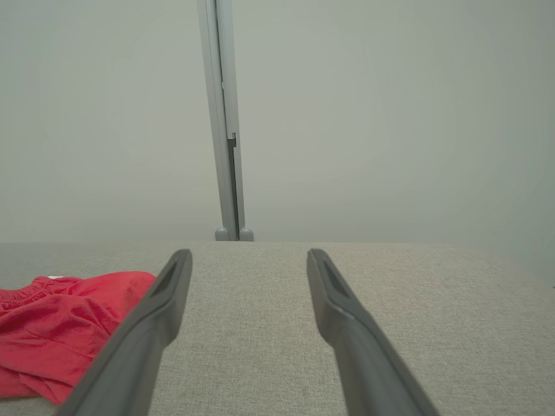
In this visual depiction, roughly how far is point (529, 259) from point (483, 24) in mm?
605

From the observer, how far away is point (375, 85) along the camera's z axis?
67.3 cm

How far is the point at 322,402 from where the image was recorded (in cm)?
21.9

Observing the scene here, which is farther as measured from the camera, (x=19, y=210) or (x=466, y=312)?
(x=19, y=210)

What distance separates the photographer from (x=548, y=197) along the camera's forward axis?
2.456 feet

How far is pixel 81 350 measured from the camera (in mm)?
208

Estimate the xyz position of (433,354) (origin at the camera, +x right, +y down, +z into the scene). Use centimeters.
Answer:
(14.3, 13.5, 26.6)

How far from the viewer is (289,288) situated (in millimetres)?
354

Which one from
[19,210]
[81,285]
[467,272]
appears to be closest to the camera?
[81,285]

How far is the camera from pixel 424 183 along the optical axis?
751mm

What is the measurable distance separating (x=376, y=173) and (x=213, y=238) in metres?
0.48

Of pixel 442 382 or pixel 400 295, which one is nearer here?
pixel 442 382

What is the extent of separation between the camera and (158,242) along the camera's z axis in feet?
1.61

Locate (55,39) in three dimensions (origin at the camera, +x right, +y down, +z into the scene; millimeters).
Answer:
(-532, -409, 643)

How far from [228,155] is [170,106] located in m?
0.18

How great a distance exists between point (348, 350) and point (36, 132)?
3.221 feet

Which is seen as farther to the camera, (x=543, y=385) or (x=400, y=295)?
(x=400, y=295)

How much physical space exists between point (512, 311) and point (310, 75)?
0.56m

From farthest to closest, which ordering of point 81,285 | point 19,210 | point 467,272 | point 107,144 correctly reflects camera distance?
point 19,210 → point 107,144 → point 467,272 → point 81,285

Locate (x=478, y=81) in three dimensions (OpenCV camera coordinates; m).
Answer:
(0.424, -0.267, 0.663)

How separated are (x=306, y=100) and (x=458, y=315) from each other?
1.755 feet

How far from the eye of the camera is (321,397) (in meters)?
0.22

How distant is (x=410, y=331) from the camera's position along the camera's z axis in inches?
11.55
